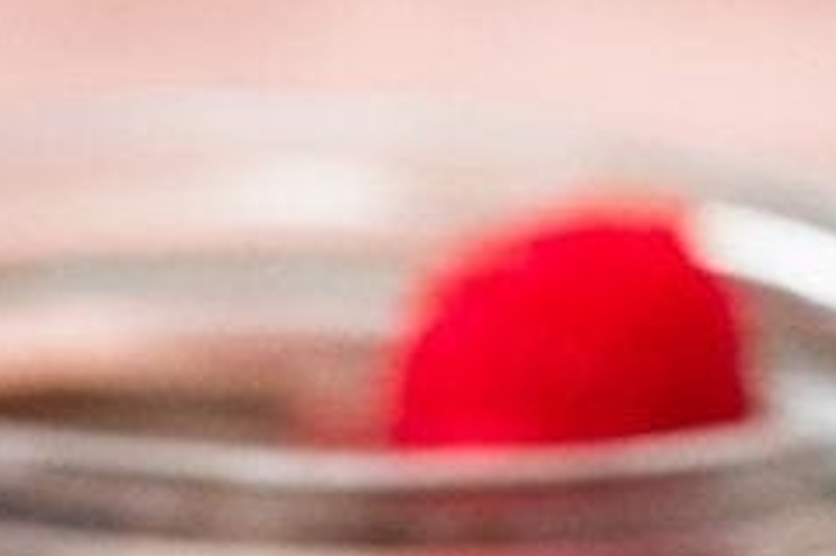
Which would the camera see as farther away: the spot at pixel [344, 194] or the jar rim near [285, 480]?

the spot at pixel [344, 194]

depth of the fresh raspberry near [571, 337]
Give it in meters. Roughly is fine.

around 0.48 meters

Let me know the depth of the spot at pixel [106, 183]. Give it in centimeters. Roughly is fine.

around 55 centimeters

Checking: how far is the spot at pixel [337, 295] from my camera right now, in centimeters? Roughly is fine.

around 54 centimeters

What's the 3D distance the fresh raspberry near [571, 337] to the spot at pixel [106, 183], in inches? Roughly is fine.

around 3 inches

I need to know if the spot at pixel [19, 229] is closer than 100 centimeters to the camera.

yes

